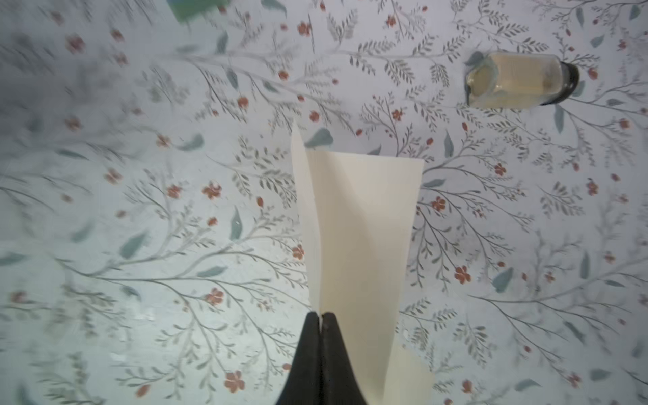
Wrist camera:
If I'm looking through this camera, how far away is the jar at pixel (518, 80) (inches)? 9.3 inches
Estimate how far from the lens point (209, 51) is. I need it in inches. 9.7 inches
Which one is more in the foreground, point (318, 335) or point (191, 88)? point (318, 335)
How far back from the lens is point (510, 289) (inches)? 10.0 inches
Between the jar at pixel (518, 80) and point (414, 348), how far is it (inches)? 11.2 inches
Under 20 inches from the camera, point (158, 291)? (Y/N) Y
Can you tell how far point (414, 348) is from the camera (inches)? 9.2 inches
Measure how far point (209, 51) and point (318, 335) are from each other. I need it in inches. 11.2 inches
